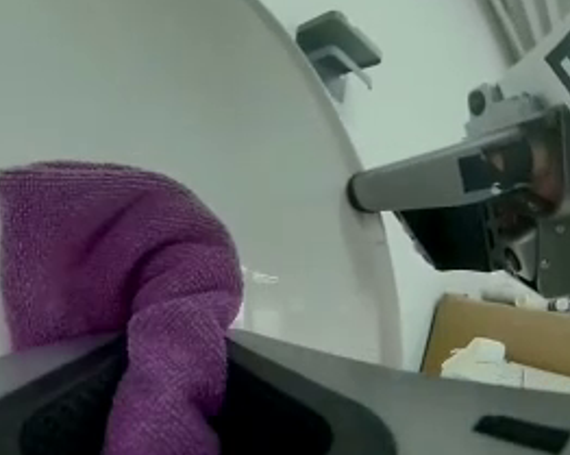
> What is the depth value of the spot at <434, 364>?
1.103 m.
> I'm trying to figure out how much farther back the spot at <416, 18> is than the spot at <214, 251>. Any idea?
0.943 m.
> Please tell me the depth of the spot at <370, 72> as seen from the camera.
0.793 m.
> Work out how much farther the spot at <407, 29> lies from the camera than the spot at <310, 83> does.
0.787 m.
